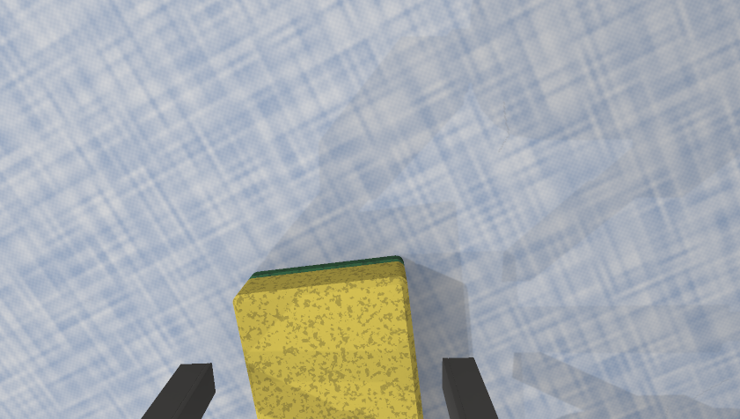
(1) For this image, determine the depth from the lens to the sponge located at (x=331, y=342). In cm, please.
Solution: About 14.9 cm.
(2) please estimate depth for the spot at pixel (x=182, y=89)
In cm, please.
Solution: About 15.6 cm.
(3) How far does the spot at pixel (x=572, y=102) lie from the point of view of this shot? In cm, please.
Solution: About 15.4 cm.
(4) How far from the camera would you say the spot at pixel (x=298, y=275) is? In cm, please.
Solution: About 15.8 cm.
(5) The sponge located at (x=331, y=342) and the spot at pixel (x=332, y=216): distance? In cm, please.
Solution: About 4.6 cm.
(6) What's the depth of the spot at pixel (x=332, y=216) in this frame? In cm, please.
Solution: About 16.5 cm.
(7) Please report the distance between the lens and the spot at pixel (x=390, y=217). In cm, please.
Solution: About 16.5 cm.
